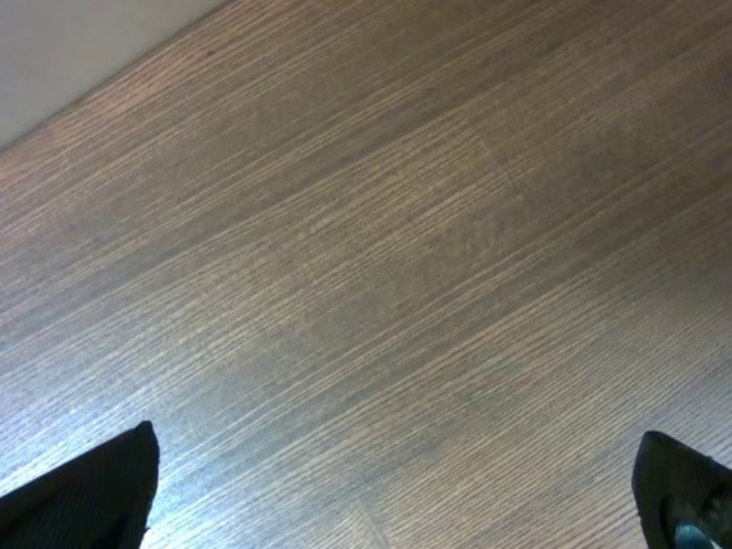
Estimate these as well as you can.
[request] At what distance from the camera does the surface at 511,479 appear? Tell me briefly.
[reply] Along the camera's viewing axis, the surface at 511,479 is 26.2 cm out.
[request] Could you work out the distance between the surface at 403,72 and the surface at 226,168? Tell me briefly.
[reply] A string stretched from the surface at 403,72 to the surface at 226,168 would measure 12.1 cm.
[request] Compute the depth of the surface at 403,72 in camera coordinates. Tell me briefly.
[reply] In camera coordinates, the surface at 403,72 has a depth of 29.7 cm.
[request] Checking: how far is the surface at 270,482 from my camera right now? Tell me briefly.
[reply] The depth of the surface at 270,482 is 27.5 cm.
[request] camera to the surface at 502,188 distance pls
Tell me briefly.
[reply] From the lens, the surface at 502,188 is about 28.2 cm away.
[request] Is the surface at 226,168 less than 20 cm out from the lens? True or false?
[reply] False
